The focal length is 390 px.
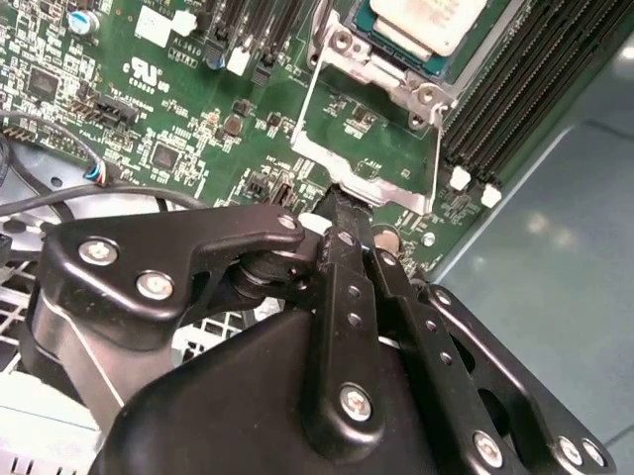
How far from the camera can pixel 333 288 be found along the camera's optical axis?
8.9 cm

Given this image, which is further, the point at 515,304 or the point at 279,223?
the point at 515,304

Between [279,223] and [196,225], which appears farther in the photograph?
[279,223]

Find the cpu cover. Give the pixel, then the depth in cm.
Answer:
(361, 186), 15.4 cm

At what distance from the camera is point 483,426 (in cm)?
7.0

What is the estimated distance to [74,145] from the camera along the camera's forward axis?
0.614 feet

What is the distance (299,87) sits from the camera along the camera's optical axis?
0.588ft

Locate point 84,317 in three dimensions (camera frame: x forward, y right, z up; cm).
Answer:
(6.6, -3.9, -1.4)

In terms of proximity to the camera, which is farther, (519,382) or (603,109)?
(603,109)

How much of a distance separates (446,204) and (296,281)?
131 millimetres

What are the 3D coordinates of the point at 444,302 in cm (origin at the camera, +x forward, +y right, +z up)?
(11.6, 3.8, -2.0)

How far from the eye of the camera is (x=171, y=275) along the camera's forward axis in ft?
0.241

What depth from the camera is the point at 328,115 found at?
0.186 metres

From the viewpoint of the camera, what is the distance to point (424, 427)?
0.073 meters

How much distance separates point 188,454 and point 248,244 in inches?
2.18

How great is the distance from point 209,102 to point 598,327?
0.597 feet

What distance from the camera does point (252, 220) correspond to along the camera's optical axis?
0.106m

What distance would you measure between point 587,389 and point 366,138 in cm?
13.6
